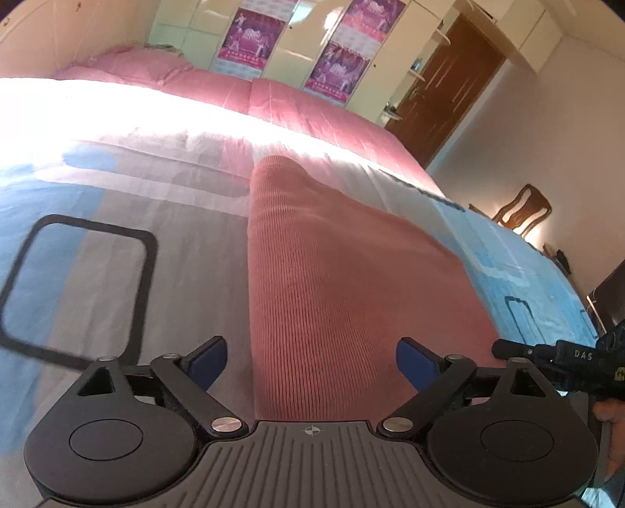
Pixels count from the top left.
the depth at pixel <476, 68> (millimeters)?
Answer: Approximately 2220 mm.
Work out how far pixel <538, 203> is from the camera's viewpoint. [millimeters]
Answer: About 2013 mm from the camera.
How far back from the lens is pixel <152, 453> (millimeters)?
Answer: It's 47 mm away.
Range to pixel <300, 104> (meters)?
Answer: It's 1.298 m away.
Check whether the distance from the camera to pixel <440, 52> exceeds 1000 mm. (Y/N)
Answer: Y.
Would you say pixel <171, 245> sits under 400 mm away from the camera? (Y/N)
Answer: Y.
